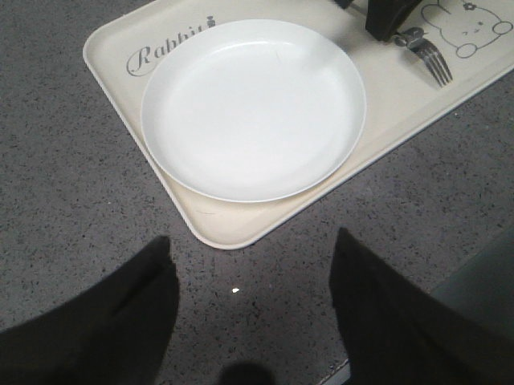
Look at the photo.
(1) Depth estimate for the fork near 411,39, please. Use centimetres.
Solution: about 35.2 centimetres
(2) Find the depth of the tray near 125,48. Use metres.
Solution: about 0.382 metres
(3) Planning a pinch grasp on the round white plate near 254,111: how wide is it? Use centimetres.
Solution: about 17.9 centimetres
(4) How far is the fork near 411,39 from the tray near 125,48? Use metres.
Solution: about 0.265 metres
